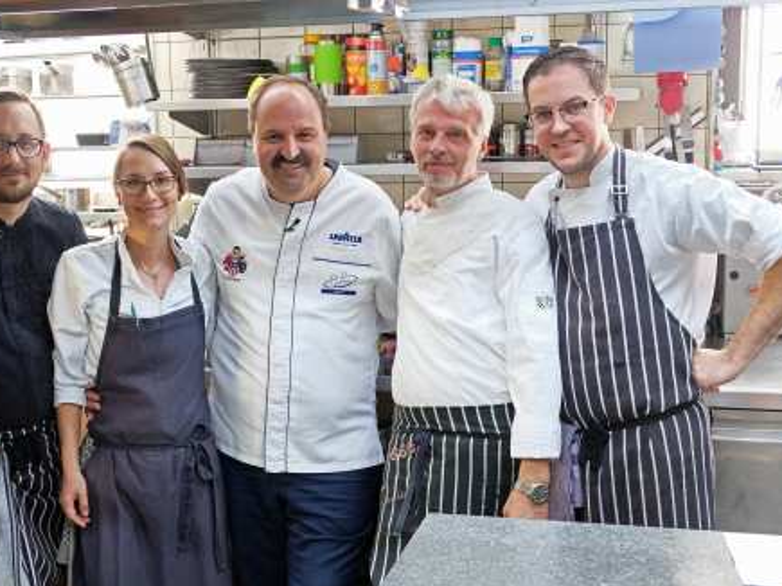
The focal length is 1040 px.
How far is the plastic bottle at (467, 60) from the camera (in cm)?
349.8
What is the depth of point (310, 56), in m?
3.766
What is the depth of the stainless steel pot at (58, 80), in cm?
475.0
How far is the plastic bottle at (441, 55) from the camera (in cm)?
354.7
